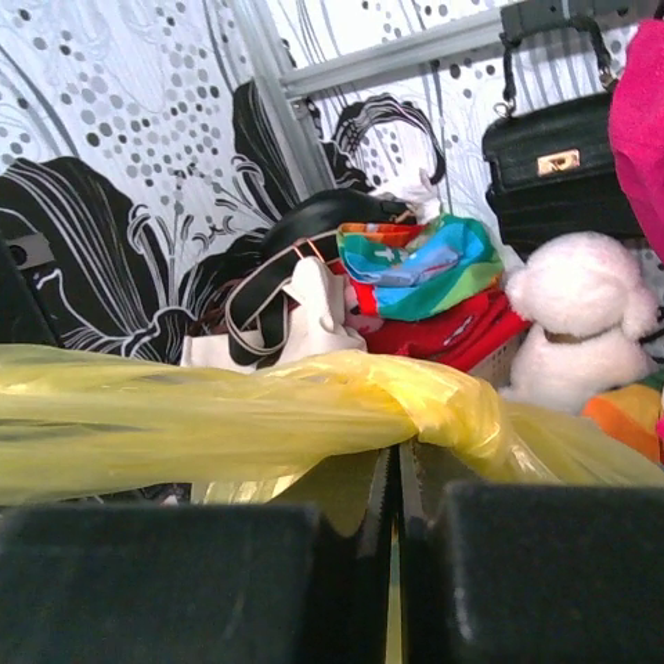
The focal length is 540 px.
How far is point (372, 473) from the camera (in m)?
0.090
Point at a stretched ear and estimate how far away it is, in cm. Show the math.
Pixel: (642, 307)
Opposite edges: (635, 340), (646, 288)
Size in pixels = √((646 - 635)² + (340 - 288)²) = 53 px
Actual size ≈ 5.4 cm
Depth = focal length · actual size / size in pixels = 540 · 5.4 / 53 = 55.0 cm
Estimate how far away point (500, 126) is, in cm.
56.7
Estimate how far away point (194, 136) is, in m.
0.706
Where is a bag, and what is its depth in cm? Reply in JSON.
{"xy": [555, 187], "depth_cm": 54.5}
